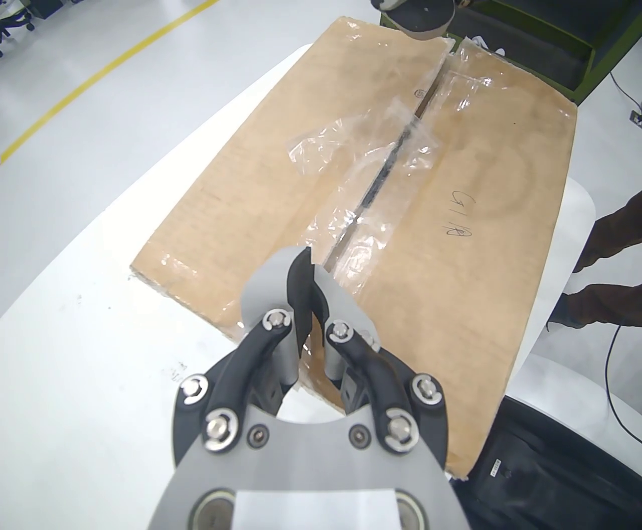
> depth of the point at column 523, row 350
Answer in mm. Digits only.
279
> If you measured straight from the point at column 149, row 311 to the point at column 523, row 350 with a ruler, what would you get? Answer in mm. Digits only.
486
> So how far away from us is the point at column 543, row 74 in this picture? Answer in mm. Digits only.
677
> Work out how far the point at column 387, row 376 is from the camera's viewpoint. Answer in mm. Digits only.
73
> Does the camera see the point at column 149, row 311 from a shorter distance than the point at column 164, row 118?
Yep
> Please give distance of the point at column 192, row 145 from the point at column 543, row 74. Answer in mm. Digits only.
1070
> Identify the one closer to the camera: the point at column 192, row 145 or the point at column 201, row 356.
point at column 201, row 356
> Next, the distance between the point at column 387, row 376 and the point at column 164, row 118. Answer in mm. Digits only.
1708
